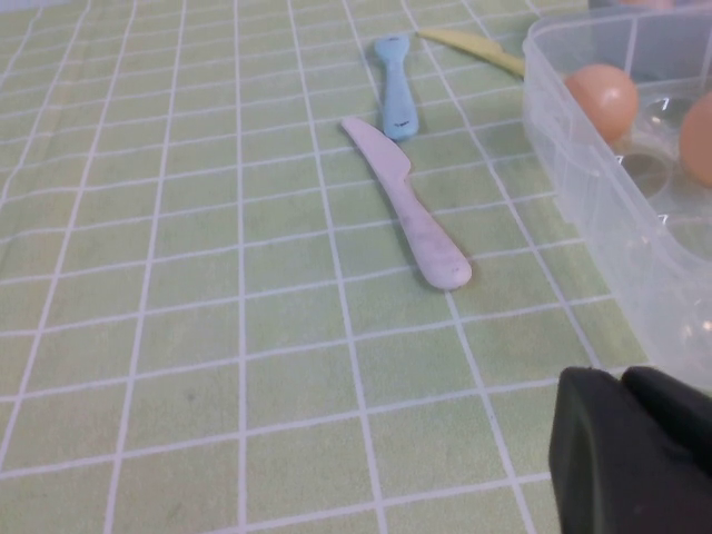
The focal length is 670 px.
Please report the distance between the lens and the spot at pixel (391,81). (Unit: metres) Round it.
~0.46 meters
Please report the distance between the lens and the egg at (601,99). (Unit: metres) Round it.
~0.35 meters
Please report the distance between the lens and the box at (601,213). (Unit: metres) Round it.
~0.29 meters
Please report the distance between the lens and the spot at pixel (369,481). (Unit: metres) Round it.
~0.25 meters
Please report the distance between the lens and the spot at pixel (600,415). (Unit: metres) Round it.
~0.09 meters
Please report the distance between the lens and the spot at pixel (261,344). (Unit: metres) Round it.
~0.30 meters
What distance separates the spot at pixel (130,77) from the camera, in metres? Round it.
~0.53 meters
